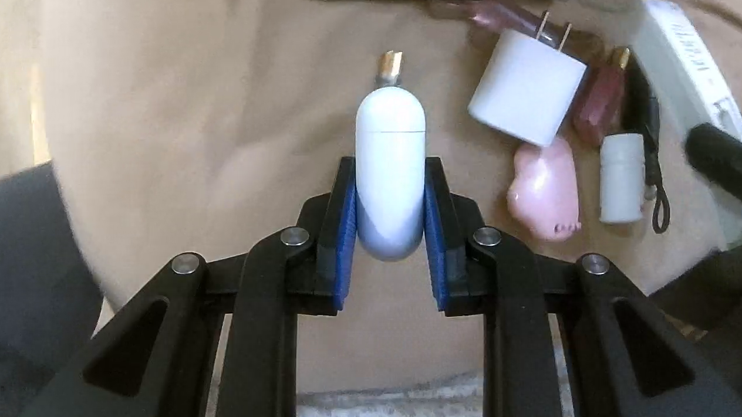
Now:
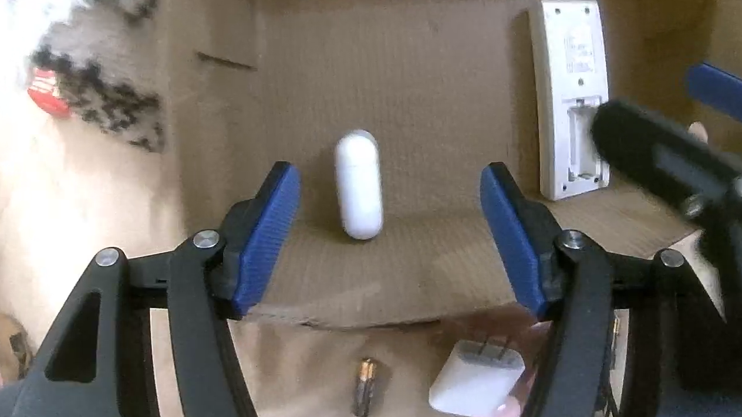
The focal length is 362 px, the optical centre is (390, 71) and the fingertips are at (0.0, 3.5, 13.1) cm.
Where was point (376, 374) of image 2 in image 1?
[401, 72]
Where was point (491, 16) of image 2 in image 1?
out of view
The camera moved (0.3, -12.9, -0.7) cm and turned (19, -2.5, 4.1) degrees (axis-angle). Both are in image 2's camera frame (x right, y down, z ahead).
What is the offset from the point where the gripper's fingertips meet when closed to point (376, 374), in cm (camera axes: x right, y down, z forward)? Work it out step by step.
In image 1: (401, 72)
Lens distortion: too large to triangulate
Estimated depth ≈ 15.2 cm
Right of the camera ≈ -0.8 cm
Down from the camera ≈ 17.2 cm
Offset = (right, down, depth) − fingertips = (-0.8, 17.2, 15.2) − (0.0, 3.5, 13.1) = (-0.8, 13.7, 2.1) cm
Between the fingers? no
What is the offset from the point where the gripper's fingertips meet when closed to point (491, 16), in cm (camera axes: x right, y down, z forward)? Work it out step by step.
In image 1: out of view, so can't triangulate
Estimated depth ≈ 20.9 cm
Right of the camera ≈ 6.0 cm
Down from the camera ≈ -3.3 cm
Offset = (right, down, depth) − fingertips = (6.0, -3.3, 20.9) − (0.0, 3.5, 13.1) = (6.0, -6.8, 7.8) cm
Between the fingers? no
